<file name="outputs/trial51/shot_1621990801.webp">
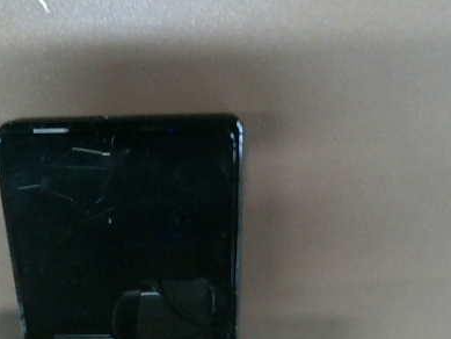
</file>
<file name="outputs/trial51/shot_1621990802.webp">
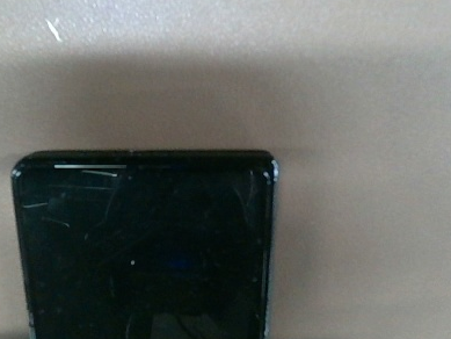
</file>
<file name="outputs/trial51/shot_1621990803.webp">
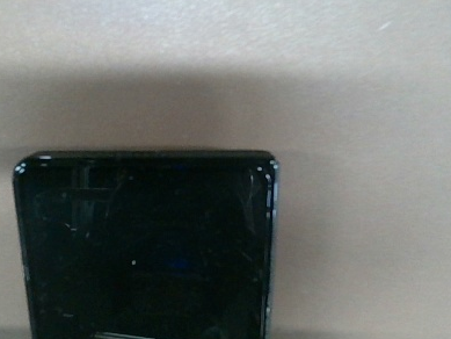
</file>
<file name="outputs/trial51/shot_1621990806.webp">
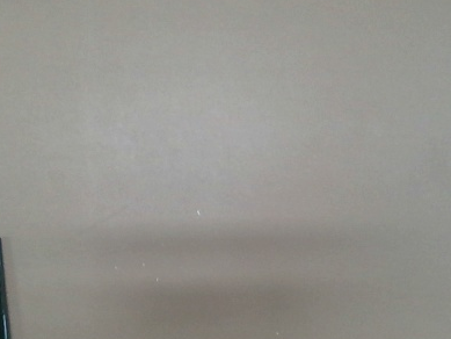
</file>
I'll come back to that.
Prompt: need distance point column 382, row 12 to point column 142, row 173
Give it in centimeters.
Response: approximately 34.9 cm

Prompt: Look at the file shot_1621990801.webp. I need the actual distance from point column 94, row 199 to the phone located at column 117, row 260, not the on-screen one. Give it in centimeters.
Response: approximately 1.9 cm

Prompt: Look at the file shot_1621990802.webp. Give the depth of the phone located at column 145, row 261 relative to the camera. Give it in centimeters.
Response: approximately 12.2 cm

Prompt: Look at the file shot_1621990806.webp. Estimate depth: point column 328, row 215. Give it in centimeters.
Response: approximately 56.3 cm

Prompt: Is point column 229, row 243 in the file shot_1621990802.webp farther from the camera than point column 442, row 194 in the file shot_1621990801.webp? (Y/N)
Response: N

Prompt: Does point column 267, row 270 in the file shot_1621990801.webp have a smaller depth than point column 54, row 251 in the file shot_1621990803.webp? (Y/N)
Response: N

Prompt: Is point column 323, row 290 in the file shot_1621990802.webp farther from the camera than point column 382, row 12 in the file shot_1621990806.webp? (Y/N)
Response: N

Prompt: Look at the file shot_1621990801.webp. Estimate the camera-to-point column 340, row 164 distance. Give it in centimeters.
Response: approximately 14.4 cm

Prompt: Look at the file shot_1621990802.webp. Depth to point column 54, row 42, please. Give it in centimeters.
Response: approximately 11.6 cm

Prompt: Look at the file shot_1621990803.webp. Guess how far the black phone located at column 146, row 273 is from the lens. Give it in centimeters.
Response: approximately 11.8 cm

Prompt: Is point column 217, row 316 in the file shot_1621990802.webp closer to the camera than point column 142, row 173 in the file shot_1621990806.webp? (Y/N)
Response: Y

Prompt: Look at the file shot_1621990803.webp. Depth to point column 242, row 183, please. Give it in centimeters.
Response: approximately 11.4 cm

